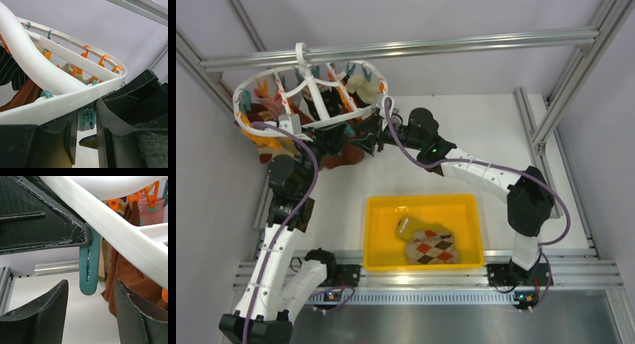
[request] Estimate the distance from the fingertips to the teal clip located at (88, 270). In cm, please. Reply in plain English.
[reply] The gap from the gripper tips to the teal clip located at (88, 270) is around 3.4cm.
